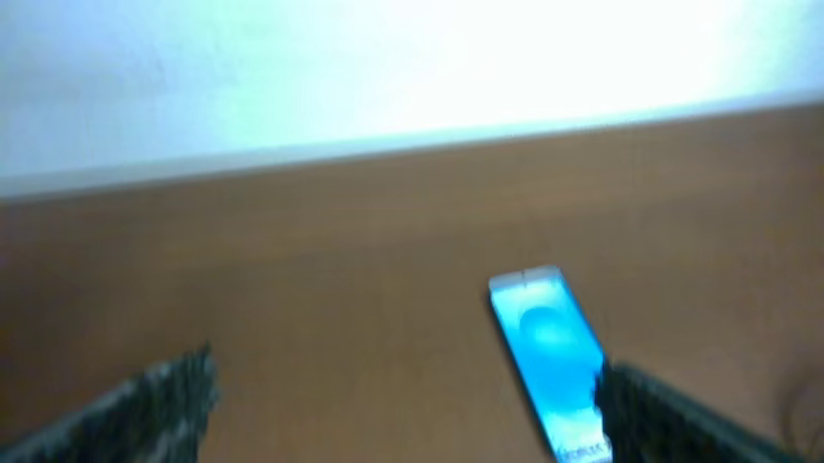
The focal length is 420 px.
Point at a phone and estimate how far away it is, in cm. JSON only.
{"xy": [556, 351], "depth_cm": 35.3}
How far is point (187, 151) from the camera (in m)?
0.51
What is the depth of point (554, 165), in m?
0.53
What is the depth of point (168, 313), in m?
0.40
